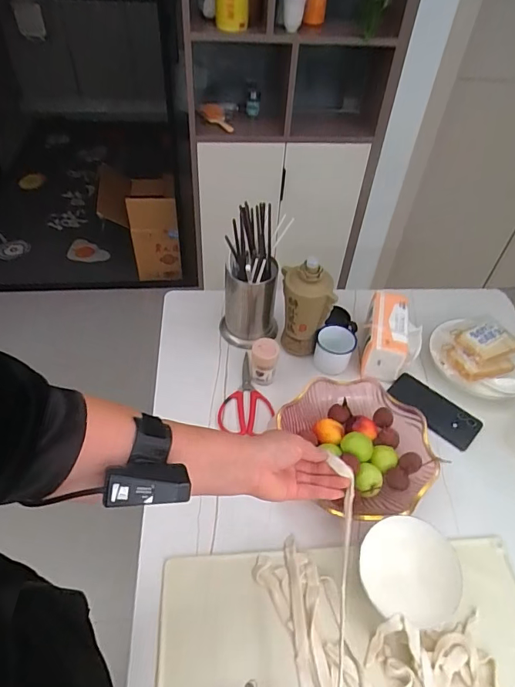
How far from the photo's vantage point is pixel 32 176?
207.0 cm

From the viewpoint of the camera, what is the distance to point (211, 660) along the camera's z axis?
0.553 meters

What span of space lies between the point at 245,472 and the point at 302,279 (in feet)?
1.229

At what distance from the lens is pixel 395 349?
0.777 meters

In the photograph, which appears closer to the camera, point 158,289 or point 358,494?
point 358,494

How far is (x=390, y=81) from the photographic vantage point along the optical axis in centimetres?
122.4

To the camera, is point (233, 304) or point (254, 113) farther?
point (254, 113)

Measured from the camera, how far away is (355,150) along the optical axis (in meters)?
1.292

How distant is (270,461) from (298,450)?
39mm

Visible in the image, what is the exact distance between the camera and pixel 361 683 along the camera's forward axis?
0.539 meters

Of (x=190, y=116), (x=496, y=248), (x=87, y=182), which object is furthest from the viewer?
(x=87, y=182)

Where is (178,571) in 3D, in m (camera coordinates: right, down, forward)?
(-0.107, 0.308, 0.610)

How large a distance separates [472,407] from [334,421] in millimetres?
278

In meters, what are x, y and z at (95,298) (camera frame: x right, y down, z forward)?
(-0.650, -0.181, 1.807)

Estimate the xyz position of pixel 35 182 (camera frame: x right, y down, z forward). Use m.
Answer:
(-1.013, -0.735, 2.061)

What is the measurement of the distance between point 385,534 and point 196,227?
4.626ft

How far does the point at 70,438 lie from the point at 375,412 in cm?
51.2

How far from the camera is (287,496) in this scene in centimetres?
51.5

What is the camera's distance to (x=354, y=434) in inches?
27.00

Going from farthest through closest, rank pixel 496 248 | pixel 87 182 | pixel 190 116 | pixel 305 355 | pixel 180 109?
pixel 87 182 > pixel 496 248 > pixel 180 109 > pixel 190 116 > pixel 305 355

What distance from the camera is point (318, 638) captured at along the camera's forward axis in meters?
0.569

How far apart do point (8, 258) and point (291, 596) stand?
182.8cm

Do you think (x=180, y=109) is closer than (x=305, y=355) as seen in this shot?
No
